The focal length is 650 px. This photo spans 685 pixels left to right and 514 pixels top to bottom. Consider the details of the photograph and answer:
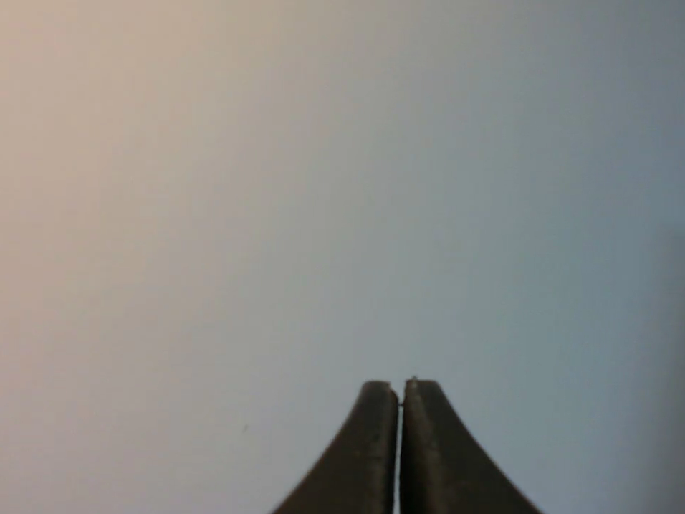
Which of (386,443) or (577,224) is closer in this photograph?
(386,443)

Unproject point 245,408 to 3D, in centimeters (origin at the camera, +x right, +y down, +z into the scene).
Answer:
(-8.9, 14.0, 60.3)

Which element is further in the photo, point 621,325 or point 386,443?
point 621,325

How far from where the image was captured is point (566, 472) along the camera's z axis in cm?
62.0

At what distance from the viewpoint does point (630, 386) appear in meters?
0.626

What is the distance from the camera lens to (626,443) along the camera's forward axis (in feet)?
2.058

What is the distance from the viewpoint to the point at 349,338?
60.2 cm

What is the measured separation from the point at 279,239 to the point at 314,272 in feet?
0.143

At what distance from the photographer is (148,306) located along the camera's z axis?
58.9cm

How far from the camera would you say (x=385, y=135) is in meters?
0.596

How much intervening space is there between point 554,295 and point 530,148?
14.4 cm

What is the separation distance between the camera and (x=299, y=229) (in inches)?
23.30

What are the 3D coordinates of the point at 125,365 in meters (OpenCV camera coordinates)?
(-0.191, 0.097, 0.590)

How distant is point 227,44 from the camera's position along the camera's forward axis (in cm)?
57.8

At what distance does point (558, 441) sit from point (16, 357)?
0.496m

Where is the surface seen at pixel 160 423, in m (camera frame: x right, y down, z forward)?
(-0.163, 0.150, 0.597)

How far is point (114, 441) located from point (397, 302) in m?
0.282

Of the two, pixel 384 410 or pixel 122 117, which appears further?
pixel 122 117

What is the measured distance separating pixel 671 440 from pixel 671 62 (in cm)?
37.7

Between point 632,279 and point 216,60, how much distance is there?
444 mm

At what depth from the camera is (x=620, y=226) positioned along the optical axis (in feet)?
2.041
